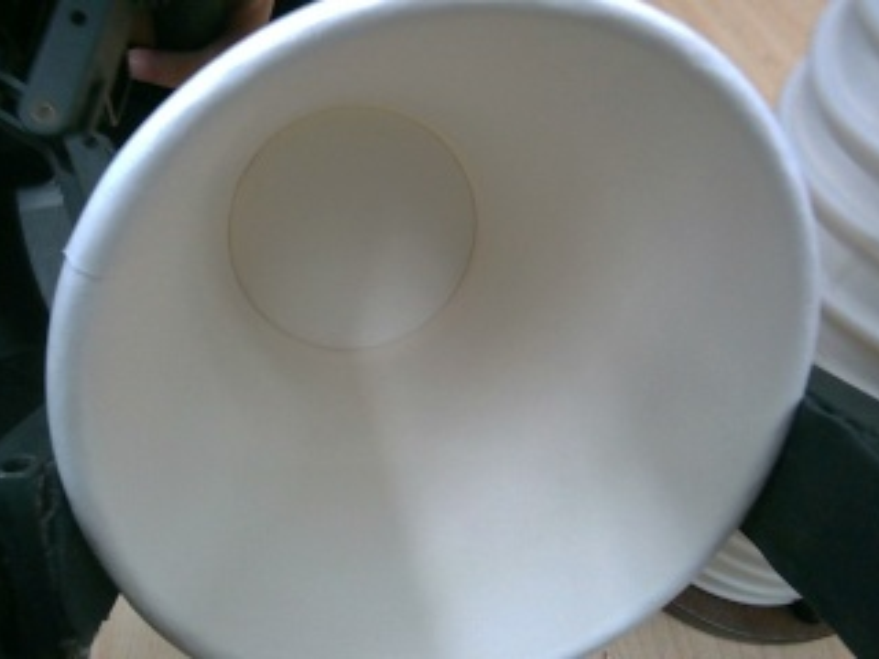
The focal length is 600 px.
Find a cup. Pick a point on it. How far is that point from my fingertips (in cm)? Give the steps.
Where the fingertips would meet: at (436, 363), depth: about 11.2 cm
Cup: at (427, 358), depth: about 11.6 cm
Ahead = object depth - fingertip depth = 11.6 - 11.2 = 0.4 cm
Right of the fingertips: about -0.1 cm
Down from the fingertips: about -0.1 cm
Distance = sqrt(ahead^2 + right^2 + down^2) = sqrt(0.4^2 + (-0.1)^2 + (-0.1)^2) = 0.4 cm
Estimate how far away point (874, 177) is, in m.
0.085
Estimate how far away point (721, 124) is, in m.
0.062
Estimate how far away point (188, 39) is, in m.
0.160
